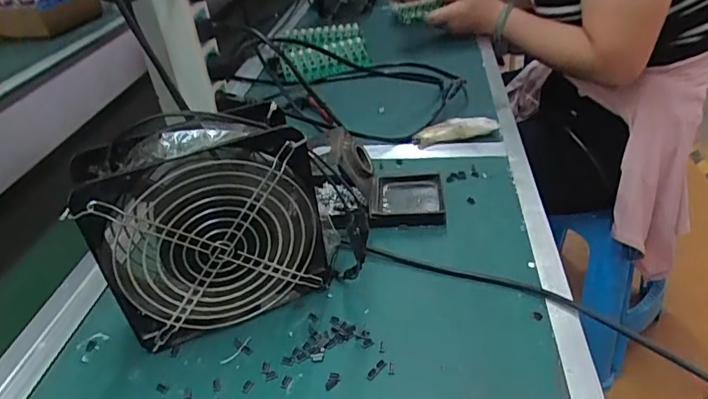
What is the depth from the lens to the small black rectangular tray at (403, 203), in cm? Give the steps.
Opposite edges: (369, 200), (443, 200)
True span parallel to the image plane ≈ 7.2 cm
Apparent span = 443 − 369 = 74 px
Focal length ≈ 500 px
Depth = focal length × true span ÷ apparent span = 500 × 7.2 ÷ 74 = 48.6 cm
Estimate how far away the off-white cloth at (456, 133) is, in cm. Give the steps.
Opposite edges: (412, 140), (498, 122)
True span parallel to the image plane ≈ 10.1 cm
Apparent span = √((498 − 412)² + (140 − 122)²) = 88 px
Depth = focal length × true span ÷ apparent span = 500 × 10.1 ÷ 88 = 57.4 cm
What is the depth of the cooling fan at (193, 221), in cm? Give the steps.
Opposite edges: (82, 237), (306, 138)
True span parallel to the image plane ≈ 17.9 cm
Apparent span = √((306 − 82)² + (237 − 138)²) = 245 px
Depth = focal length × true span ÷ apparent span = 500 × 17.9 ÷ 245 = 36.5 cm
